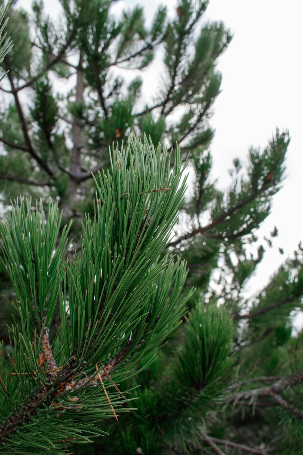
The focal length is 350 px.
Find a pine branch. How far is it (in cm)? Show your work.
Position in the image: (25, 124)
Edges: (5, 58), (52, 177)
Size in the image = sqrt((52 - 5)^2 + (177 - 58)^2) = 128 px
Actual size: about 60.0 cm
Distance from the camera = focal length * actual size / size in the image = 350 * 60.0 / 128 = 164.1 cm
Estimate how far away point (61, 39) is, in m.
1.741
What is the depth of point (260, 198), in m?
1.411
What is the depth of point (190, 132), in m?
1.885
